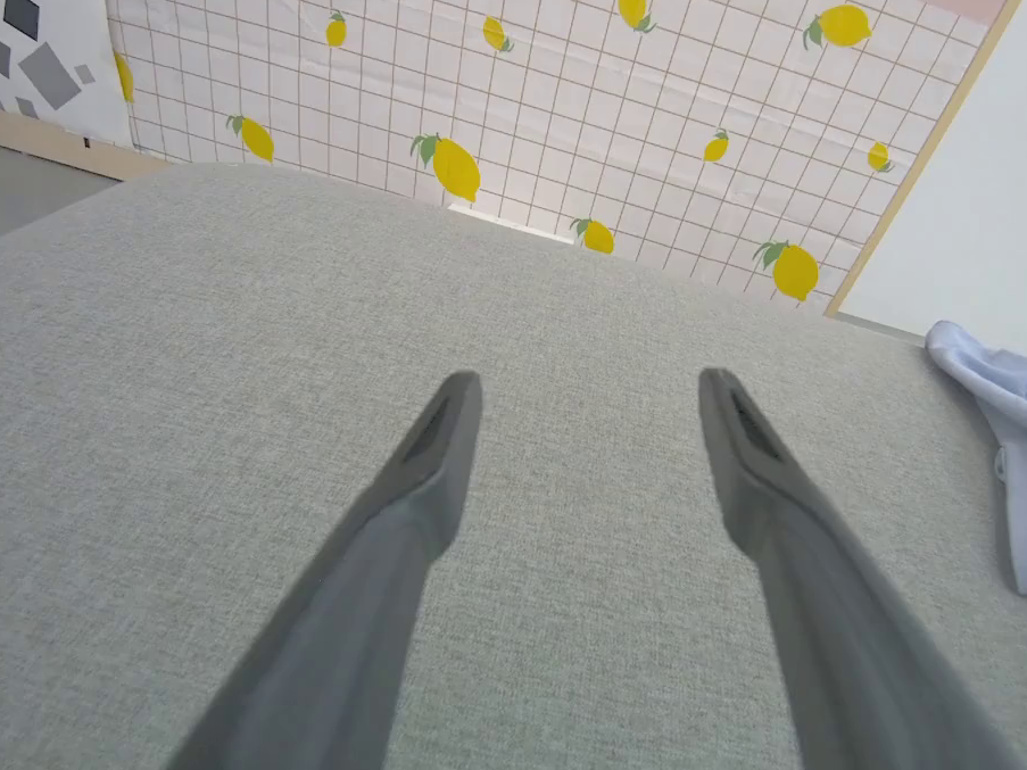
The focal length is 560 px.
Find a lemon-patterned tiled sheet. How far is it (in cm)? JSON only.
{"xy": [673, 108], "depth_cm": 82.7}
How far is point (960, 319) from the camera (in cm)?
111.4
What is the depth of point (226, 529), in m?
0.185
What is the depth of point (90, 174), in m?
1.030
